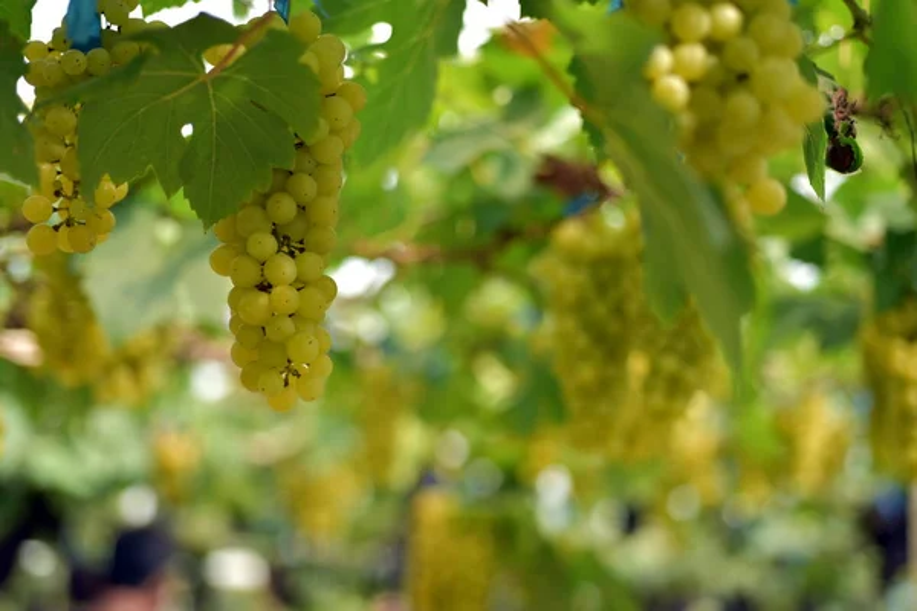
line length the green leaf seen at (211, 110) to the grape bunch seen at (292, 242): 8.4 cm.
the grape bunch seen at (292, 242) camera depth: 75.9 cm.
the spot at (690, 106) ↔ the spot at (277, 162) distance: 20.5 cm.
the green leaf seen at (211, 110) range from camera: 78.2 cm.
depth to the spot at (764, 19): 68.2 cm.
